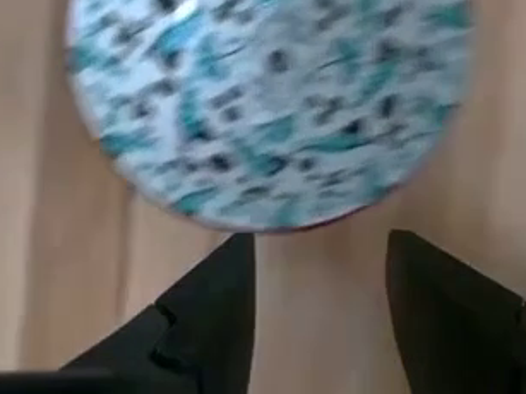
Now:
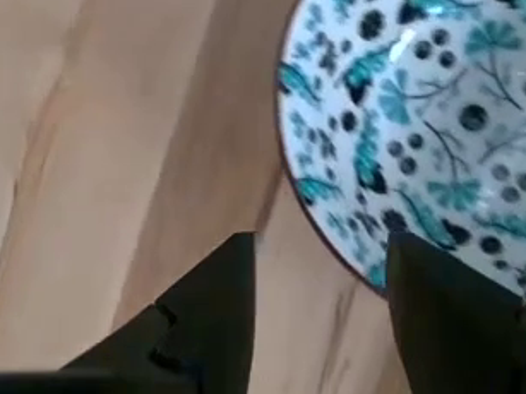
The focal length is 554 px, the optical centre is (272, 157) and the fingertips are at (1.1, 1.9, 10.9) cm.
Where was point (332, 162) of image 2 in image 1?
[144, 122]
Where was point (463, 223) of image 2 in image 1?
[283, 152]
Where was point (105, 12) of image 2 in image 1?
out of view
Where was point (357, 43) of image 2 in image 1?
[158, 19]
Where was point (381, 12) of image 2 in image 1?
out of view
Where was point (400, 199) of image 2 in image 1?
[225, 144]
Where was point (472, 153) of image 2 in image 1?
[285, 91]
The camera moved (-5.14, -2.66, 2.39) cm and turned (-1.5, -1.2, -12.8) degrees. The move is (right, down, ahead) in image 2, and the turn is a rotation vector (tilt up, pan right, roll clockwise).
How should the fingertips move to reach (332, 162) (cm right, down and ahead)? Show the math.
Same point in image 1: (144, 122)
Lens distortion: small
Corrected for the turn = (144, 122) rotated by (1.5, 1.2, 12.8) degrees = (168, 82)
Parallax in x = 168 − 332 = -164 px
Pixels from centre = 168 − 272 = -104 px
Depth = (focal length × move right − pixels from centre × move ahead) ÷ parallax = (554 × (-5.14) − (-104) × 2.39) ÷ (-164) = (-2847.56 − (-248.56)) ÷ (-164) = -2599 ÷ (-164) = 15.8 cm
Right of the camera = (x − centre x) × depth ÷ focal length = (332 − 272) × 15.8 ÷ 554 = 1.7 cm
Down from the camera = (y − centre y) × depth ÷ focal length = (162 − 157) × 15.8 ÷ 554 = 0.1 cm
Offset = (right, down, depth) − fingertips = (1.7, 0.1, 15.8) − (1.1, 1.9, 10.9) = (0.6, -1.8, 4.9) cm
Is that point where the fingertips would close? no
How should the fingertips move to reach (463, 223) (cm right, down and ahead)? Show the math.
Same point in image 1: (283, 152)
Lens distortion: small
Corrected for the turn = (283, 152) rotated by (1.5, 1.2, 12.8) degrees = (297, 141)
Parallax in x = 297 − 463 = -166 px
Pixels from centre = 297 − 272 = 25 px
Depth = (focal length × move right − pixels from centre × move ahead) ÷ parallax = (554 × (-5.14) − 25 × 2.39) ÷ (-166) = (-2847.56 − 59.75) ÷ (-166) = -2907.31 ÷ (-166) = 17.5 cm
Right of the camera = (x − centre x) × depth ÷ focal length = (463 − 272) × 17.5 ÷ 554 = 6.0 cm
Down from the camera = (y − centre y) × depth ÷ focal length = (223 − 157) × 17.5 ÷ 554 = 2.1 cm
Offset = (right, down, depth) − fingertips = (6.0, 2.1, 17.5) − (1.1, 1.9, 10.9) = (4.9, 0.2, 6.6) cm
Is that point where the fingertips would close? no
